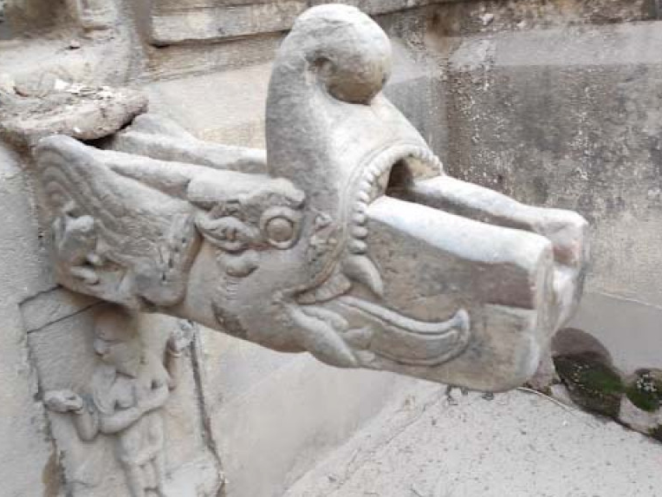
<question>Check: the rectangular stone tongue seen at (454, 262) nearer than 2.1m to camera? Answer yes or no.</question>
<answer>yes</answer>
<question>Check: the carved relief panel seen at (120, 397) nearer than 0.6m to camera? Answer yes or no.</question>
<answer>no</answer>
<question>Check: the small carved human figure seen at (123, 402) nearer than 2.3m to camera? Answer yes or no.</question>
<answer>yes</answer>
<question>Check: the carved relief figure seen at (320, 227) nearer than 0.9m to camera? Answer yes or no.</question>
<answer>no</answer>
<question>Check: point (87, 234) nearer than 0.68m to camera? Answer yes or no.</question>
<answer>no</answer>
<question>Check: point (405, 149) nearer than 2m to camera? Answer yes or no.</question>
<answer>yes</answer>
